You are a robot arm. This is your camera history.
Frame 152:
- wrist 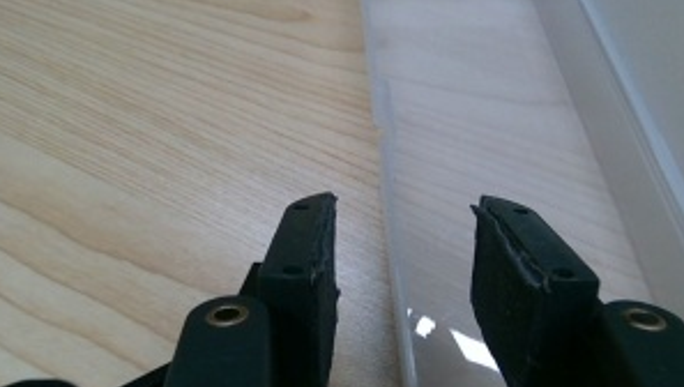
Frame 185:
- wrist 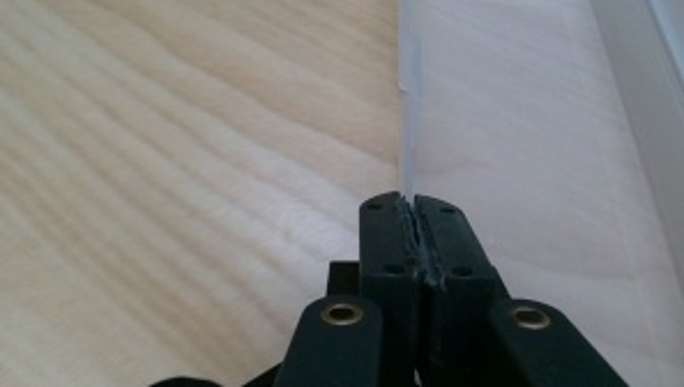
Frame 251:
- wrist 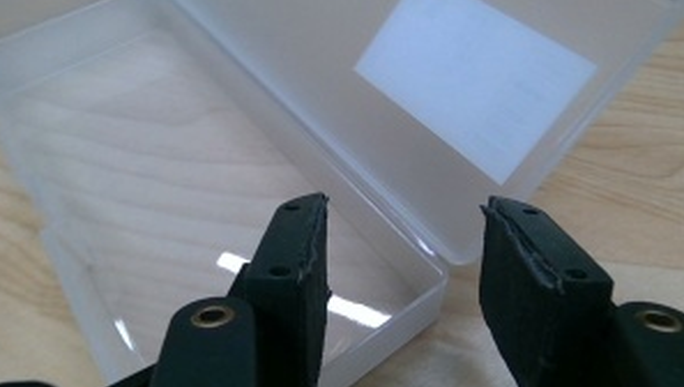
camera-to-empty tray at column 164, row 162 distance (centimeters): 17
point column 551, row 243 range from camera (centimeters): 8
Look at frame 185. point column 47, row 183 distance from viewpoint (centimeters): 13
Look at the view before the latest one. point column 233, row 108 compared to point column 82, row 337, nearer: point column 82, row 337
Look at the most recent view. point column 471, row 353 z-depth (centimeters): 12
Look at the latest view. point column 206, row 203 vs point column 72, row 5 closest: point column 206, row 203
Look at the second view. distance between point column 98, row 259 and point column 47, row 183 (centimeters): 3
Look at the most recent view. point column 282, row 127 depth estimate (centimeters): 16
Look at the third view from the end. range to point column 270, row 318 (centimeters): 7
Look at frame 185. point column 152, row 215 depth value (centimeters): 13
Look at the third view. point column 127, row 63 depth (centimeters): 20
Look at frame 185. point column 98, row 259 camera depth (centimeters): 12
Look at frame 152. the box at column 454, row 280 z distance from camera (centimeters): 13
